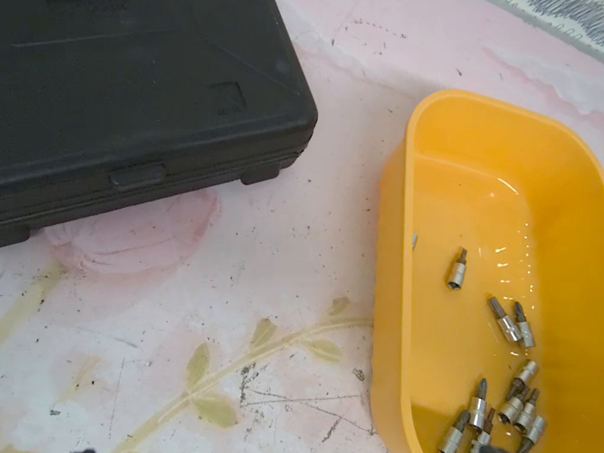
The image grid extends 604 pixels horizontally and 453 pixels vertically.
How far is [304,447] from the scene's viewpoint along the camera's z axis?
0.244 meters

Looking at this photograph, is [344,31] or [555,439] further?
[344,31]

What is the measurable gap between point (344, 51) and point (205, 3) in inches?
5.75

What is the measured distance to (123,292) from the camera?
0.795ft

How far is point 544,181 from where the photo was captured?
13.12 inches

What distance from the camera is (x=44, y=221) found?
0.221m

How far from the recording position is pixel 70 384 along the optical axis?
218 mm

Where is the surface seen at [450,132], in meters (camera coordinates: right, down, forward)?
(0.113, -0.067, 0.315)

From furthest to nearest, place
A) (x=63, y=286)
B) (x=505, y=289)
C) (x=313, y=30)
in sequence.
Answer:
(x=313, y=30) → (x=505, y=289) → (x=63, y=286)

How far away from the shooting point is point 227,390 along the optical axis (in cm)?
24.1

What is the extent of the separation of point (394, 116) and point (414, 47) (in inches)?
3.13

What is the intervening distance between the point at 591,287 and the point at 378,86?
21.8 cm

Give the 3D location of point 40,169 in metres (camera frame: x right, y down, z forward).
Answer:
(-0.127, -0.026, 0.191)

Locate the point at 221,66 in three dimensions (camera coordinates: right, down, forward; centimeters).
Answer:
(-4.8, -8.8, 23.8)

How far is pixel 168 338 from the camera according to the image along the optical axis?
9.50 inches

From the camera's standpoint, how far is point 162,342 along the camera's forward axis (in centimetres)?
23.9

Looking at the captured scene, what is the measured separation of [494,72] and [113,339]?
1.318ft

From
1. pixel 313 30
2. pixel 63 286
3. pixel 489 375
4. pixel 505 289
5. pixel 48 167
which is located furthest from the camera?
pixel 313 30

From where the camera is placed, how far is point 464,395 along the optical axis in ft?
0.927

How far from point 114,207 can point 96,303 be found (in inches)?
2.18

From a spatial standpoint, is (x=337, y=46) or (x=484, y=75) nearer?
(x=337, y=46)

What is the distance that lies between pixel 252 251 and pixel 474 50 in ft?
0.985

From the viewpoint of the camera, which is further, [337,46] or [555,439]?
[337,46]
